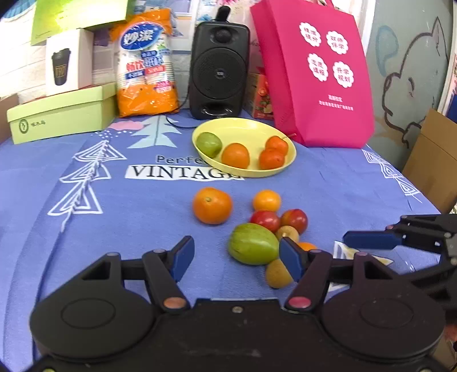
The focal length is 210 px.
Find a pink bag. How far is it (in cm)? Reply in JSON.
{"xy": [314, 71], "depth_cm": 40.6}
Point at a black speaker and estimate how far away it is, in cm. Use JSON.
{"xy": [218, 70], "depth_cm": 40.4}
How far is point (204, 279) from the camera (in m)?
0.174
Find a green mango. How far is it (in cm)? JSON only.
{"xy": [253, 243], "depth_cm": 17.9}
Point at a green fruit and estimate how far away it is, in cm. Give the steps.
Pixel: (209, 144)
Endpoints: (202, 153), (215, 134)
Span in the image = √((215 - 202)² + (153 - 134)²) = 23 px
Actual span ≈ 3.6 cm
Depth = focal length × actual span / span in the image = 210 × 3.6 / 23 = 32.9 cm
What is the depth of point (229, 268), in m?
0.187
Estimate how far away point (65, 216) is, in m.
0.190
